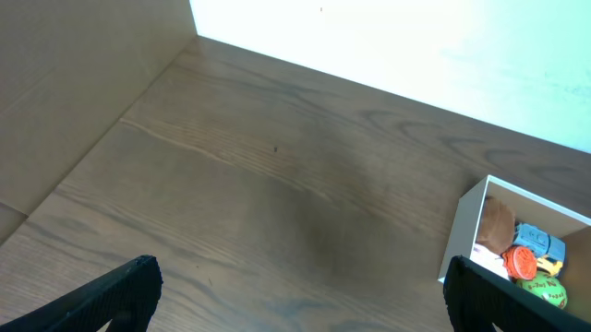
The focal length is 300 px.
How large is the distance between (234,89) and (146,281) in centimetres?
70.2

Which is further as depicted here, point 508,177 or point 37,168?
point 508,177

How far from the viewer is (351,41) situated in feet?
2.249

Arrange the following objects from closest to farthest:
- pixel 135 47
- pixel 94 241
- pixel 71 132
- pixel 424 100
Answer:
pixel 94 241
pixel 71 132
pixel 135 47
pixel 424 100

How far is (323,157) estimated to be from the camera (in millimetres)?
654

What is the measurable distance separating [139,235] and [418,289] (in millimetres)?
507

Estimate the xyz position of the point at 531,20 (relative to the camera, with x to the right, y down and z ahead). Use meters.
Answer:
(0.415, -0.257, 0.525)

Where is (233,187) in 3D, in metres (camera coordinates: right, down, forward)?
(-0.128, 0.043, 0.604)

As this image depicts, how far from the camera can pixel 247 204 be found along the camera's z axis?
1.926 feet

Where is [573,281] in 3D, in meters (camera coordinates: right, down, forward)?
(0.443, 0.185, 0.475)

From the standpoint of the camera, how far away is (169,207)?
0.574m

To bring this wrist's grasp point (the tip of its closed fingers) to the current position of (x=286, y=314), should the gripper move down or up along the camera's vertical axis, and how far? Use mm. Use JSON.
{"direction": "down", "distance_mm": 209}

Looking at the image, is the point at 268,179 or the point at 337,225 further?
the point at 268,179

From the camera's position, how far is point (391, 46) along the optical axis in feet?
2.168

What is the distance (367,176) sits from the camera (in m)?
0.634

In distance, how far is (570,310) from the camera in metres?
0.459

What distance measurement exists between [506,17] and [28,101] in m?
0.832

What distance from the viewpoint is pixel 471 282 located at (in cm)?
8.4

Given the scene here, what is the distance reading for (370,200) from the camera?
0.605 m

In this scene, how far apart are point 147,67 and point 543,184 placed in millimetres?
938

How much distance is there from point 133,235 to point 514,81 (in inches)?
32.26

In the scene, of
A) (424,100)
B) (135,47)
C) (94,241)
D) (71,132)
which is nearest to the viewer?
(94,241)

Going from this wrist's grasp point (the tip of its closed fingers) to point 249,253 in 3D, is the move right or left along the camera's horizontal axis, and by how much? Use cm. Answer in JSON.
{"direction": "left", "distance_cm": 8.4}

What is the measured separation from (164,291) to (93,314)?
49.5cm

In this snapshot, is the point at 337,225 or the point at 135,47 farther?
the point at 135,47

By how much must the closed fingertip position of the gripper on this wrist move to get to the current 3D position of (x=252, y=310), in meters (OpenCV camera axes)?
(-0.072, 0.203, 0.395)

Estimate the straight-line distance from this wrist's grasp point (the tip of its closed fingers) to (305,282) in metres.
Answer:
0.454
